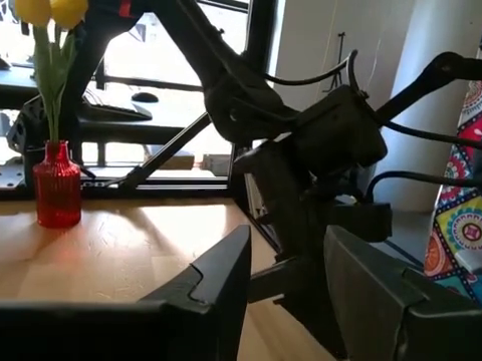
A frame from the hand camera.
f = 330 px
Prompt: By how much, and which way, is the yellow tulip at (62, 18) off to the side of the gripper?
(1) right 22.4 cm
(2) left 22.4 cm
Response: 2

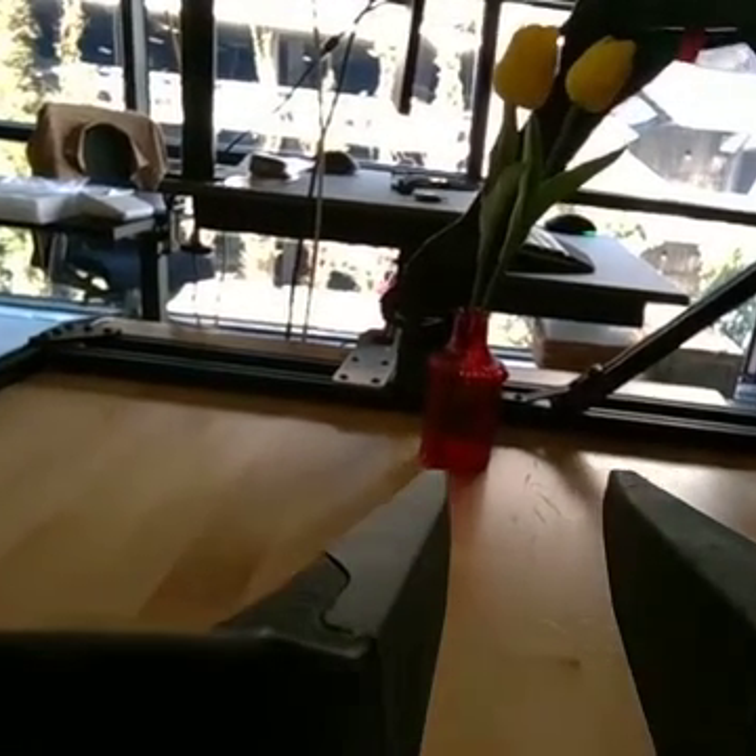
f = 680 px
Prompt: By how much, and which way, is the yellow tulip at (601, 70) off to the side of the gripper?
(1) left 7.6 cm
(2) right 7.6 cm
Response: 2

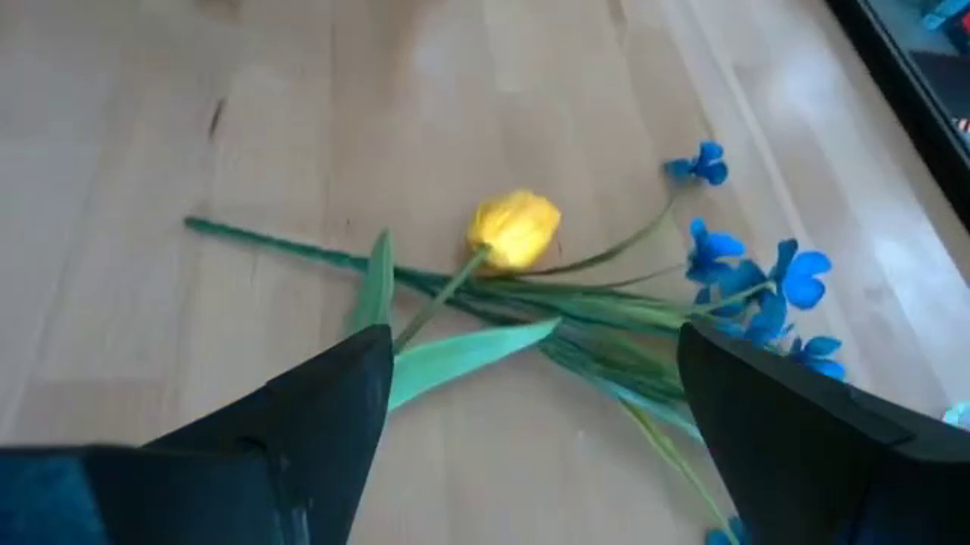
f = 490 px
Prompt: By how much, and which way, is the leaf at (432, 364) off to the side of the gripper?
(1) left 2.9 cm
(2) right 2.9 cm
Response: 1

